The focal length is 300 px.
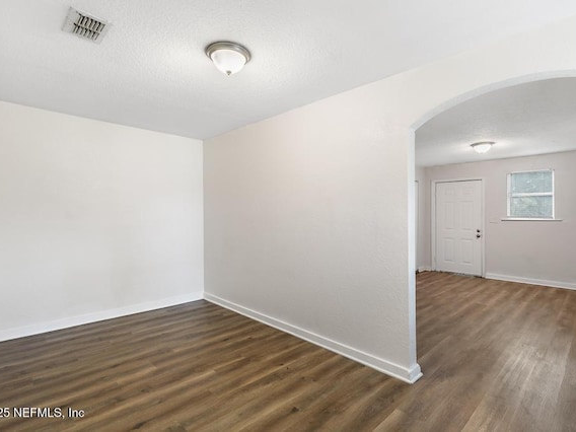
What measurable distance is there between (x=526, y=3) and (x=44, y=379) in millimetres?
4231

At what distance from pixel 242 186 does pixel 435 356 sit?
2.92 m

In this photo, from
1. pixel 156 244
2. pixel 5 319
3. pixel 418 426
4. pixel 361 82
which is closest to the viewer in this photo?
pixel 418 426

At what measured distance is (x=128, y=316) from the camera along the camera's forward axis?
13.2 feet

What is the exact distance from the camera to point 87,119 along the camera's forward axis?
12.4ft

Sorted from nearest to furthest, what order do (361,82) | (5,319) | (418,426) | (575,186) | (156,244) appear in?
1. (418,426)
2. (361,82)
3. (5,319)
4. (156,244)
5. (575,186)

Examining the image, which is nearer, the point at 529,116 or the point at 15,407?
the point at 15,407

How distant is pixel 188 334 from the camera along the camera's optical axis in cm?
344

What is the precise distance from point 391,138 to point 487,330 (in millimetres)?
2572

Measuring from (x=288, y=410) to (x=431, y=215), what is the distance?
20.4 ft

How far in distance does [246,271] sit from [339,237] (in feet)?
5.28

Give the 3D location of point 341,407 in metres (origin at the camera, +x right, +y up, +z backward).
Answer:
(0.37, -1.32, -2.10)

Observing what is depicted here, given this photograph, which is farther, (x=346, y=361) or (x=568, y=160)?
(x=568, y=160)

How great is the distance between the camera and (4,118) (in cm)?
329

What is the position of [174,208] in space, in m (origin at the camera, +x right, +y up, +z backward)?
(-1.67, 0.11, -4.56)

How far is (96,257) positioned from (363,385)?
11.3 ft

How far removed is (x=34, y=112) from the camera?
3461 millimetres

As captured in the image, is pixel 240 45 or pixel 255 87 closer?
pixel 240 45

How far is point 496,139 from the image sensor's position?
453 cm

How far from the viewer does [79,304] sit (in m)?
3.76

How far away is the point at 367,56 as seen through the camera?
88.6 inches

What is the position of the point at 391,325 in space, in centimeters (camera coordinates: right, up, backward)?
(88, -92, -256)

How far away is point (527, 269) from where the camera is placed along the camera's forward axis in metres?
5.77
